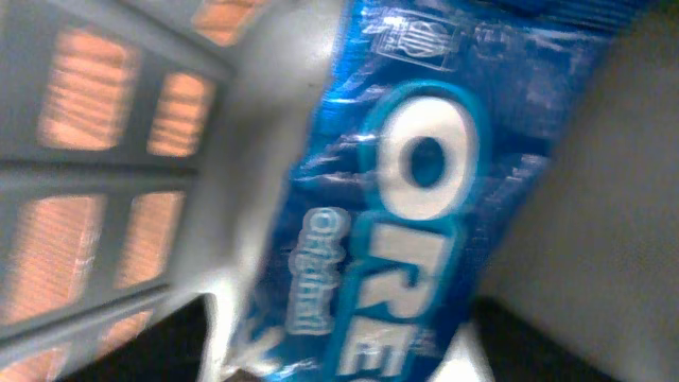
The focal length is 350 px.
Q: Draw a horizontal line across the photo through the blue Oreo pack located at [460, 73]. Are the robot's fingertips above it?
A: No.
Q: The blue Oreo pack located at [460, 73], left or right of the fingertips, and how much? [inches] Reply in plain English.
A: Around 1.0in right.
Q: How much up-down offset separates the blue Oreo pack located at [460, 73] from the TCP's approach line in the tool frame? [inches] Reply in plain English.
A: Around 2.5in up, I think.
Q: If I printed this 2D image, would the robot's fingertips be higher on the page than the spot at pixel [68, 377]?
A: Yes.
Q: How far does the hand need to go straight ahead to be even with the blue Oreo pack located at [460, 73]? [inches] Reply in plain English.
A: About 0.3in along the axis.
